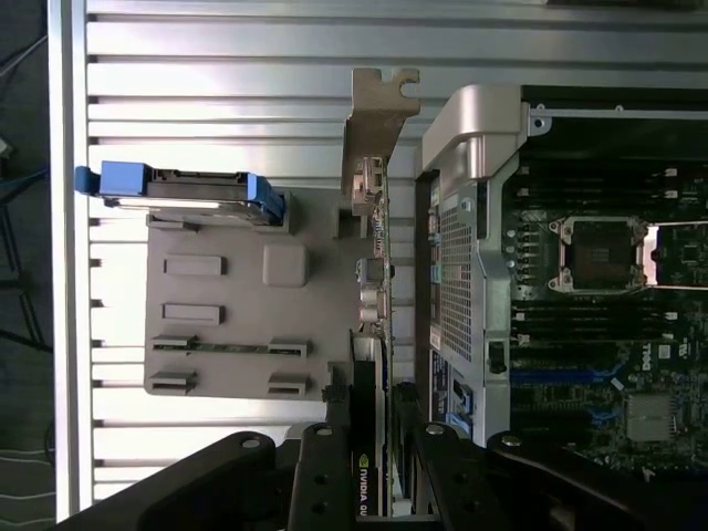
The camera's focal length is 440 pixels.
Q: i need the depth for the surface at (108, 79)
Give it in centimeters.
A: 42.5
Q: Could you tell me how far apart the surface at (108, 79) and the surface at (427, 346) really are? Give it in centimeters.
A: 40.7
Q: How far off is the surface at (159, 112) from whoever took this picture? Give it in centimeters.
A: 42.7
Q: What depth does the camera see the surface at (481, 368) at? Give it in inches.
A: 10.7
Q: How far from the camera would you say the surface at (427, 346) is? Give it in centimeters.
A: 41.7
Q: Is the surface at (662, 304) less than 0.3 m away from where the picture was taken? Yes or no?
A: No.
